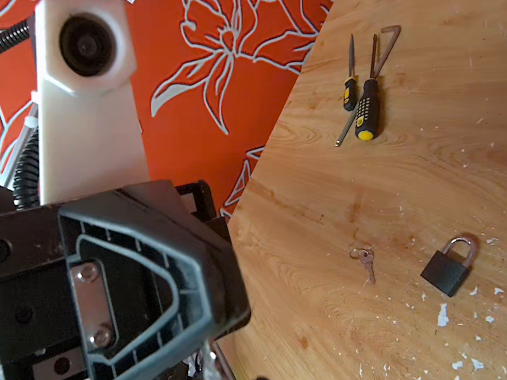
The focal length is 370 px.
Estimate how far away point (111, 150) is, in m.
0.16
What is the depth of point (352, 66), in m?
0.61
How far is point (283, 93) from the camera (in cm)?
82.9
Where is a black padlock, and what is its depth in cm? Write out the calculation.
Pixel: (443, 272)
Edge pixels: (435, 287), (471, 236)
Apparent size = √((471 − 435)² + (287 − 236)²) = 62 px
Physical size ≈ 5.4 cm
Distance = focal length × physical size / apparent size = 370 × 5.4 / 62 = 32.2 cm
